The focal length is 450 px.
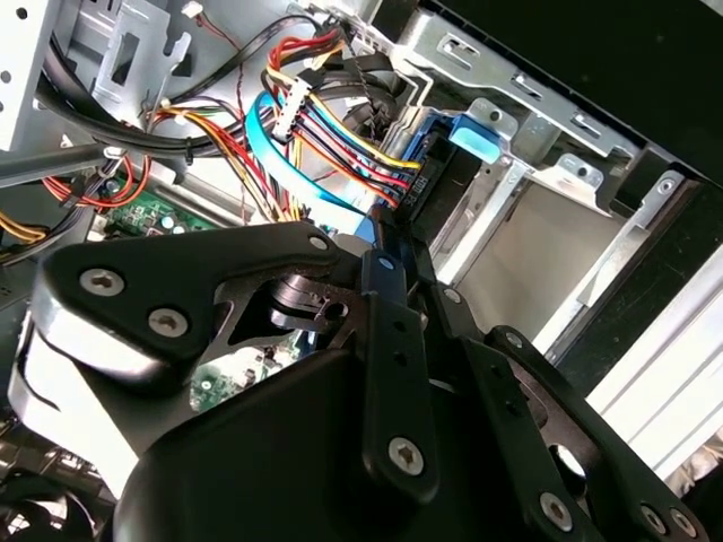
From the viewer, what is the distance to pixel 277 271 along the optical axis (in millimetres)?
99

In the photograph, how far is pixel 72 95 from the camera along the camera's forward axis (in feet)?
0.63

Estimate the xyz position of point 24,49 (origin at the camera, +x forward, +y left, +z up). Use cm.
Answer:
(13.7, 10.4, 6.8)

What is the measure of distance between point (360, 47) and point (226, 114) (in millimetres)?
95

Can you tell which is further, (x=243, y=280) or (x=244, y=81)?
(x=244, y=81)

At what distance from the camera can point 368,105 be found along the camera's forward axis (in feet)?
0.88

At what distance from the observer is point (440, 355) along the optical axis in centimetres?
10.7

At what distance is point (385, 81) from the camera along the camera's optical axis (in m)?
0.24

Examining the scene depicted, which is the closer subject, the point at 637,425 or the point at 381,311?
the point at 381,311

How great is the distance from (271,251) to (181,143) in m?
0.18

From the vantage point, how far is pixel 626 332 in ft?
0.50

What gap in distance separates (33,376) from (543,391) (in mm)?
105

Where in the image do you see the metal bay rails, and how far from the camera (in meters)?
(532, 171), 0.158 meters

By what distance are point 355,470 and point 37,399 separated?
56mm

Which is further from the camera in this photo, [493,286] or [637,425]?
[637,425]

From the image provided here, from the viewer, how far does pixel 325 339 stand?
0.11m

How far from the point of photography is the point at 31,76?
141 millimetres

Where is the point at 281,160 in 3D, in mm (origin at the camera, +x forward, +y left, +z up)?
(147, 26, 36)
